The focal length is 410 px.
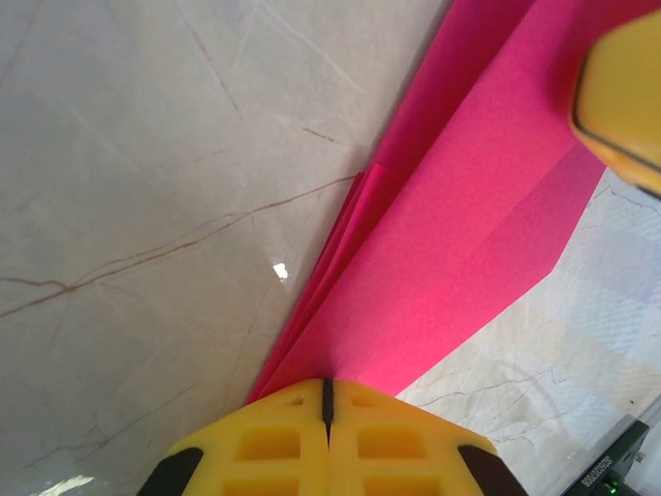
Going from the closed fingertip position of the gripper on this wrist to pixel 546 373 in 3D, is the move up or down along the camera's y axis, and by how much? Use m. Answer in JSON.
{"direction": "down", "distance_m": 0.021}

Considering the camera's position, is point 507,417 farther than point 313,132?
Yes

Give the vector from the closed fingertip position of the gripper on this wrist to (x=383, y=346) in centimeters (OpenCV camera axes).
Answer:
(1.4, -1.2, 0.6)

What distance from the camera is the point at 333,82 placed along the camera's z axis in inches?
2.64

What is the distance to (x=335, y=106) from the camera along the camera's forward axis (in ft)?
0.227

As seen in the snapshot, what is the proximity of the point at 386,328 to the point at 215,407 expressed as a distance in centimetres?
4.2

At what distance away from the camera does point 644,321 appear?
256 mm

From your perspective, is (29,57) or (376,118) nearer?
(29,57)

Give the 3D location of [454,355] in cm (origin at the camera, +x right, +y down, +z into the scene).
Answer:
(4.1, 3.3, 12.6)

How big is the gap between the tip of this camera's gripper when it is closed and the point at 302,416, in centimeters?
2.1

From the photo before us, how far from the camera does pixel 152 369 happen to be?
0.067 m

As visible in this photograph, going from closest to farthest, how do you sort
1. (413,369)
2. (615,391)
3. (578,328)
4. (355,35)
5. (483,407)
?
(355,35) < (413,369) < (483,407) < (578,328) < (615,391)

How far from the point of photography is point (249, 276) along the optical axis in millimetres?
72

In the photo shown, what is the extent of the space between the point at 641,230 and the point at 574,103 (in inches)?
6.22

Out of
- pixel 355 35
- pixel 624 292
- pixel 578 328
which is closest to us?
pixel 355 35

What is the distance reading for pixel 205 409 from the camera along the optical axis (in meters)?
0.077

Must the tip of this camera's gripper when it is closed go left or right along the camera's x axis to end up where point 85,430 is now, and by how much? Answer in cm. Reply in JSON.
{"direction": "left", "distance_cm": 3.9}

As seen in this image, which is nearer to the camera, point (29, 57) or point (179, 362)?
point (29, 57)

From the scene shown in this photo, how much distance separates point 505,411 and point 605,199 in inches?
3.70

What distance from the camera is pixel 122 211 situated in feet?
0.183

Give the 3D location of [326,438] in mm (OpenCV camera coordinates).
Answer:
(0, 31, 66)

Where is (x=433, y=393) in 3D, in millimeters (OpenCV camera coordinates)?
(34, 45, 127)

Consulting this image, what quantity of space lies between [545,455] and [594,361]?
64mm

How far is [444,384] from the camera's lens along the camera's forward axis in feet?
0.425

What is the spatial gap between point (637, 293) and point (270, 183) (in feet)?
0.795

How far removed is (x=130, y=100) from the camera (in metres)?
0.051

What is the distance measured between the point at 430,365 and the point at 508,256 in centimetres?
3.9
